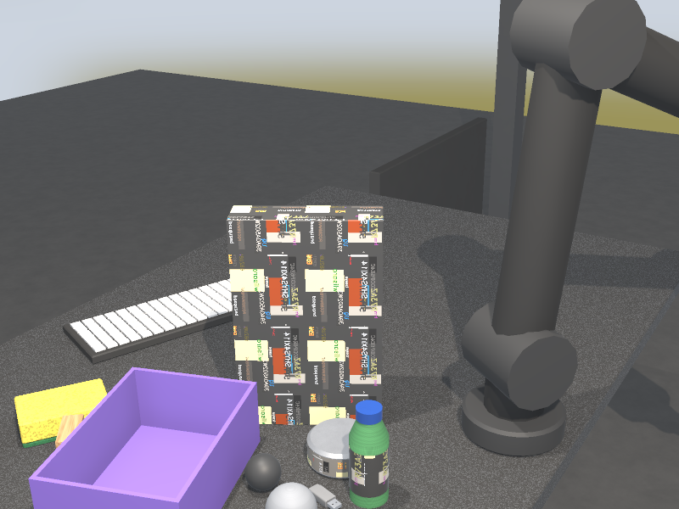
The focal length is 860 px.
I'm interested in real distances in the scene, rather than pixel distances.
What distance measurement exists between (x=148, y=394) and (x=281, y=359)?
0.590 ft

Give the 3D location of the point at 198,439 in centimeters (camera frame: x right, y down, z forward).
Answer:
(-18.1, 23.7, 109.8)

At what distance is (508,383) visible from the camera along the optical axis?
1.014m

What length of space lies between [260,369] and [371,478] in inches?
8.76

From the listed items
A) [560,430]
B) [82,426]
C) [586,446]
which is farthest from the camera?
[586,446]

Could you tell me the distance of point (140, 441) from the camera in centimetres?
109.6

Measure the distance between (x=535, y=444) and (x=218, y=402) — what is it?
397 mm

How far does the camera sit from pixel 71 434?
3.169ft

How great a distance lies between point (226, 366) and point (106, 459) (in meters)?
0.270

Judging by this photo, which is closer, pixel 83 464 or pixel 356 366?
pixel 83 464

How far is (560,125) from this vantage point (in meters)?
0.940

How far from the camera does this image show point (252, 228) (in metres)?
1.027

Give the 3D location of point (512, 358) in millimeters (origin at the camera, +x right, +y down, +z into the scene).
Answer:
(203, 122, 1011)

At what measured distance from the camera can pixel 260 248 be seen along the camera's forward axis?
40.82 inches

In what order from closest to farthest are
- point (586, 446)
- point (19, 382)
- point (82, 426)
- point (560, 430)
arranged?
point (82, 426), point (560, 430), point (19, 382), point (586, 446)

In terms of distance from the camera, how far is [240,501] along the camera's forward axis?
0.989 m

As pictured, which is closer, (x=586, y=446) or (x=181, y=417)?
(x=181, y=417)

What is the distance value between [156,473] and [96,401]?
0.150 meters

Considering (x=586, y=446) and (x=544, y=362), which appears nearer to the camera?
(x=544, y=362)

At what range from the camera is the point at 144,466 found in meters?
1.049

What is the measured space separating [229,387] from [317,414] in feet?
0.417

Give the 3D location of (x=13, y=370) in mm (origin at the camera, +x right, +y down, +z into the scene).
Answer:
(-484, 172, 1274)

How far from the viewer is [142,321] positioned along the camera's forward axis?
1379mm
